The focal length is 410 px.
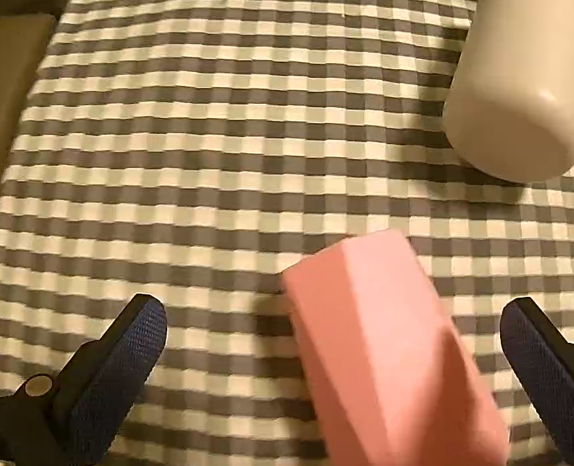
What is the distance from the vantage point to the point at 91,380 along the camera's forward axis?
0.256 ft

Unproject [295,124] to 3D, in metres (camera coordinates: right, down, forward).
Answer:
(0.004, -0.055, 0.202)

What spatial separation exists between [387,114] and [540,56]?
0.283 ft

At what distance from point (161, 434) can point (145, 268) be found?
0.078m

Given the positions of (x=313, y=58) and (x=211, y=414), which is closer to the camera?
(x=211, y=414)

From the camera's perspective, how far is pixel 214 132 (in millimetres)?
202

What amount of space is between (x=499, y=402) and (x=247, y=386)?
0.118m

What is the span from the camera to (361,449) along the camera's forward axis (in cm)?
11.5

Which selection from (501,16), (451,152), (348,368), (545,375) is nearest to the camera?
(545,375)

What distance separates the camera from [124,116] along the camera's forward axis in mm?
205

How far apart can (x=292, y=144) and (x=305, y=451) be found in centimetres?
14.6

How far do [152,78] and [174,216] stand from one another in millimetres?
82

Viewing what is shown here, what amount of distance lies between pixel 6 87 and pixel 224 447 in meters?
0.566

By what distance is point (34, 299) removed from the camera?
0.596 ft

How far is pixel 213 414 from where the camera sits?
0.170 meters

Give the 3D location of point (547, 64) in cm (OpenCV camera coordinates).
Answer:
(10.9, -6.9, 13.6)

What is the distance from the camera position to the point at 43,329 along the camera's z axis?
0.178 m

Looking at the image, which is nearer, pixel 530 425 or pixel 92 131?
pixel 530 425

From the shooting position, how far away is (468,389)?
0.387ft

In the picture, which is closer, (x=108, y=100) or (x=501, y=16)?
(x=501, y=16)

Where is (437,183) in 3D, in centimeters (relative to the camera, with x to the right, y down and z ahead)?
(7.4, -2.4, 19.3)

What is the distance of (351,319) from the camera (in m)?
0.130

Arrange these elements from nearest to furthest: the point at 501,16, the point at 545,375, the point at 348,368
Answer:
1. the point at 545,375
2. the point at 348,368
3. the point at 501,16
